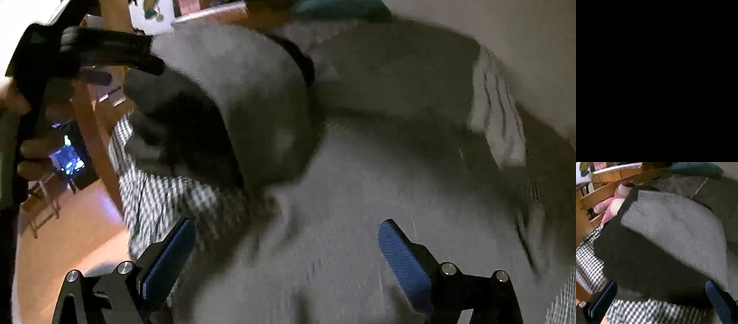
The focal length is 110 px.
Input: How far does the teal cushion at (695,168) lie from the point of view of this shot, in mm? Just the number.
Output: 598
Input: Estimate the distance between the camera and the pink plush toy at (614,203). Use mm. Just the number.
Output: 475
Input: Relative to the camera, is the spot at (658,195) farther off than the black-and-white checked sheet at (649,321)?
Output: No
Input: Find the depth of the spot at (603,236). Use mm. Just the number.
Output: 181
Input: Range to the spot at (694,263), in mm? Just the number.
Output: 130
